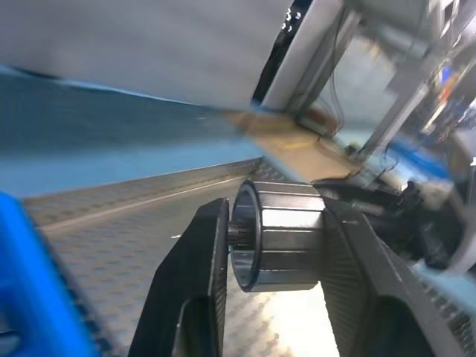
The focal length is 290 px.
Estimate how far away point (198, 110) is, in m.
0.73
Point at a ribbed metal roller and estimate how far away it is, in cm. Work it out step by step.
Location: (275, 227)
Edge pixels: (273, 290), (277, 182)
Size in the image = √((277 − 273)² + (290 − 182)²) = 108 px
Physical size ≈ 3.3 cm
Distance from the camera = focal length × physical size ÷ size in the image = 290 × 3.3 ÷ 108 = 8.9 cm
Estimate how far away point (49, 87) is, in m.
0.49
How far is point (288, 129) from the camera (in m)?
0.94
